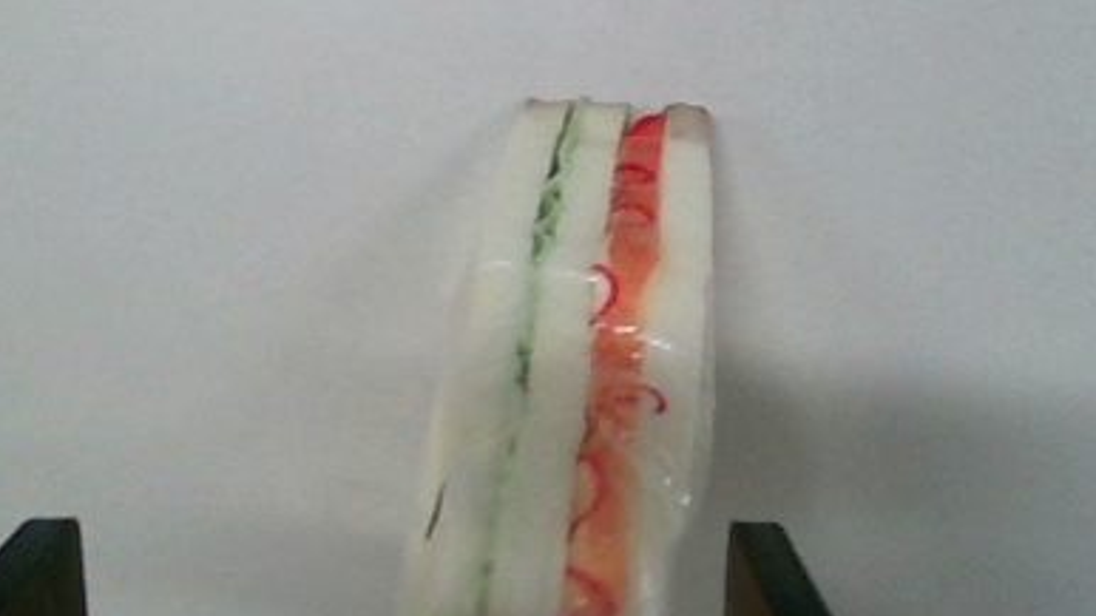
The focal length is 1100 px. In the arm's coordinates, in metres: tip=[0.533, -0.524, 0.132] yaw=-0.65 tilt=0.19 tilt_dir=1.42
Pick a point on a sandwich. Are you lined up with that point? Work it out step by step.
Sandwich: pixel (574, 430)
Going straight down, the gripper lands at: (453, 459)
Offset right in the picture ≈ 0.023 m
Offset up in the picture ≈ 0.006 m
Picture right, in the arm's axes = (cos(yaw), sin(yaw)) = (cos(-0.65), sin(-0.65)) = (0.796, -0.605)
Picture up, in the arm's axes = (-sin(yaw), cos(yaw)) = (0.605, 0.796)
Move = offset right * picture right + offset up * picture up = 0.023 * (0.796, -0.605) + 0.006 * (0.605, 0.796) = (0.022, -0.009) m
Goal = tip + move = (0.533, -0.524) + (0.022, -0.009) = (0.555, -0.533) m
Distance to move = sqrt(0.022^2 + (-0.009)^2) = 0.024 m
Lined up (within 0.02 m)? 0.024 >= 0.02, so no
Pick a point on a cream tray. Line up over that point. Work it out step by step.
Cream tray: pixel (151, 202)
Going straight down, the gripper lands at: (453, 459)
Offset right in the picture ≈ -0.088 m
Offset up in the picture ≈ 0.048 m
Picture right, in the arm's axes = (cos(yaw), sin(yaw)) = (cos(-0.65), sin(-0.65)) = (0.796, -0.605)
Picture up, in the arm's axes = (-sin(yaw), cos(yaw)) = (0.605, 0.796)
Move = offset right * picture right + offset up * picture up = -0.088 * (0.796, -0.605) + 0.048 * (0.605, 0.796) = (-0.041, 0.091) m
Goal = tip + move = (0.533, -0.524) + (-0.041, 0.091) = (0.492, -0.433) m
Distance to move = sqrt((-0.041)^2 + 0.091^2) = 0.100 m
Lined up before moving (within 0.02 m)? 0.100 >= 0.02, so no
